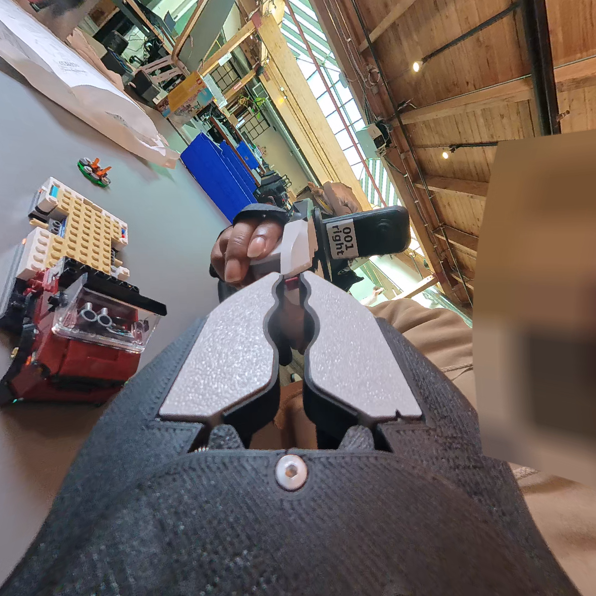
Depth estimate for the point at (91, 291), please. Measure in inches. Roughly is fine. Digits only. 5
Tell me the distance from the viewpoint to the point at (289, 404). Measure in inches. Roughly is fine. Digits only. 14
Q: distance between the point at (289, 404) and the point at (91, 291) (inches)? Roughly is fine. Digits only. 11
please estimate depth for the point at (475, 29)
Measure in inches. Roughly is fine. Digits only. 103
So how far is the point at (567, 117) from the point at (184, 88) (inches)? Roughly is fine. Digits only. 133
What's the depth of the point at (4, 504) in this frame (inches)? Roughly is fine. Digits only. 4
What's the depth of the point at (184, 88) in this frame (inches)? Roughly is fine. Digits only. 36
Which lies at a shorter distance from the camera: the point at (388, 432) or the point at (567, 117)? point at (388, 432)
